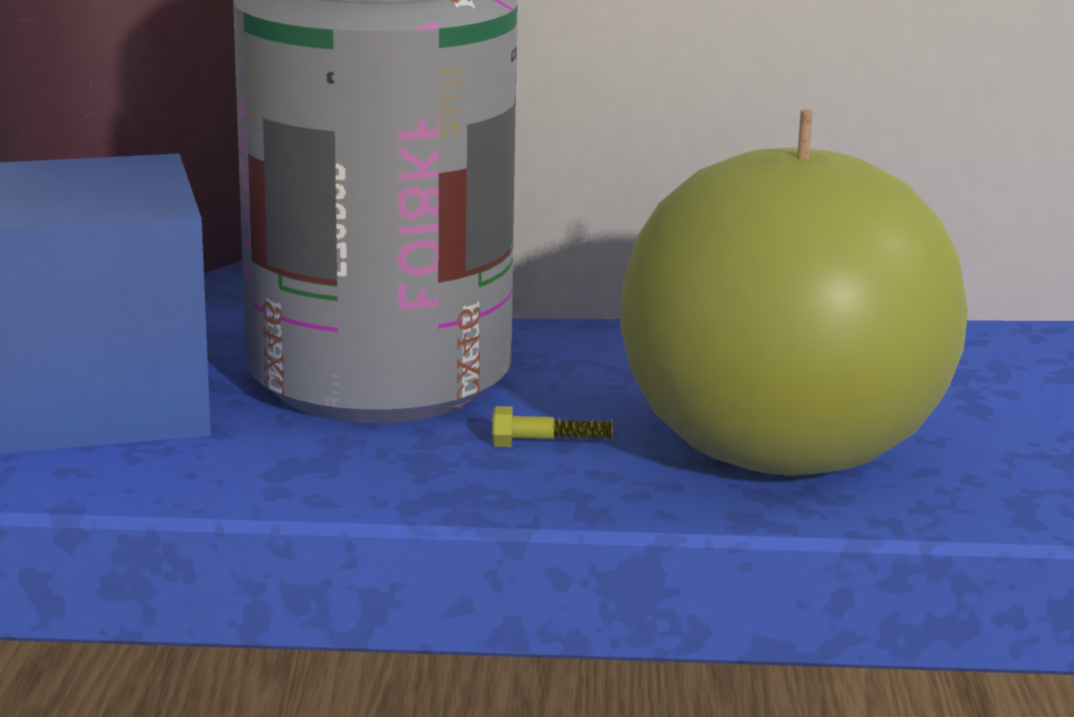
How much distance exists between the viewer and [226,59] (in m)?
0.534

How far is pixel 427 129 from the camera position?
0.426 metres

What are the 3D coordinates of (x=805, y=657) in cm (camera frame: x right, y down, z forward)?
(5.6, 6.2, 41.4)

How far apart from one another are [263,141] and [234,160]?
115 mm

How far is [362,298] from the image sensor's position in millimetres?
437

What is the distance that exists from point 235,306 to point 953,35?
197mm

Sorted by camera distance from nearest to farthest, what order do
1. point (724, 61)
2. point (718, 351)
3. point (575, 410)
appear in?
point (718, 351) < point (575, 410) < point (724, 61)

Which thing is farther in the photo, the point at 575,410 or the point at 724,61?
the point at 724,61

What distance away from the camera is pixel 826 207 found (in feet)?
1.317

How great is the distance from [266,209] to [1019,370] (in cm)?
19.0

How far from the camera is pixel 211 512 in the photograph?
411 millimetres

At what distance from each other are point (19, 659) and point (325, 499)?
1.644m

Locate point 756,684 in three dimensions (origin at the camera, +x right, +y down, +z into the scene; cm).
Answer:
(21.5, 32.0, 195.7)

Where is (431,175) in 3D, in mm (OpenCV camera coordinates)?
(-23, -40, 430)

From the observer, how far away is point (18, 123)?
52.7 cm

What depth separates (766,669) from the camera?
6.509 feet

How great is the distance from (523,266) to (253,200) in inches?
3.67

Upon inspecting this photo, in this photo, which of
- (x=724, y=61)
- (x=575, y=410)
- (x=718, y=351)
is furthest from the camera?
(x=724, y=61)

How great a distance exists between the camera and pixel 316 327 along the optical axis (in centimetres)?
44.2

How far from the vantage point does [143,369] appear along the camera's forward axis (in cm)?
43.7

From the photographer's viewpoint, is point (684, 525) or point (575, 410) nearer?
point (684, 525)
